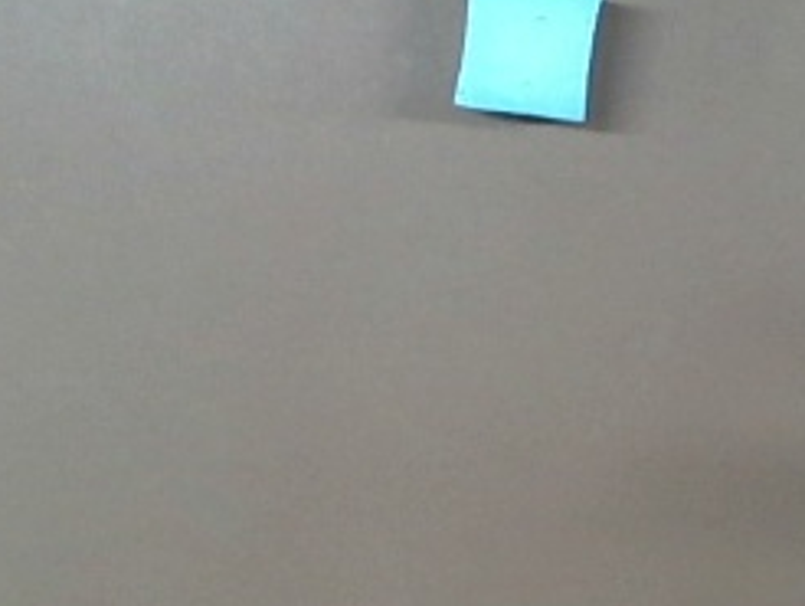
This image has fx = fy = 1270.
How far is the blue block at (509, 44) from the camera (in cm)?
57.5
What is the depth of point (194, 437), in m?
0.669
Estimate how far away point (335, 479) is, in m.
0.669
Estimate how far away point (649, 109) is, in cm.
63.4
